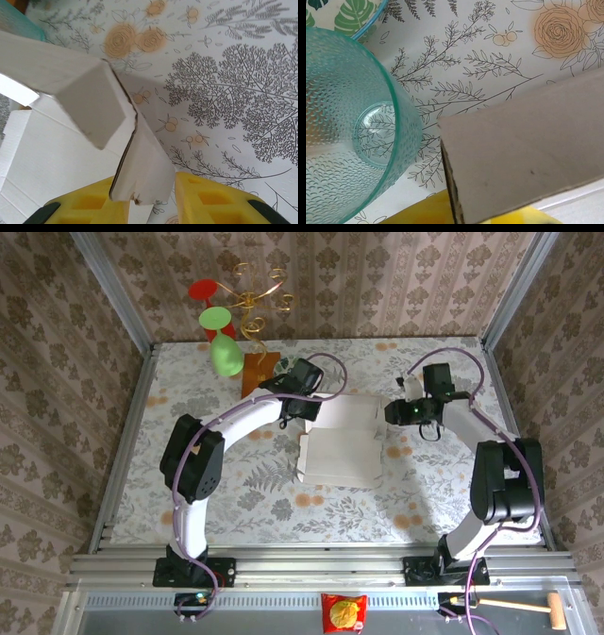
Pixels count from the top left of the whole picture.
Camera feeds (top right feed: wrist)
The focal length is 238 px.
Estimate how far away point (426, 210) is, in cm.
7.2
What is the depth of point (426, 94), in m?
0.18
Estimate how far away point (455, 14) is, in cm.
19.2
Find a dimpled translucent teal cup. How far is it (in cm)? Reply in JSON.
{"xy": [321, 136], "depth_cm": 15.0}
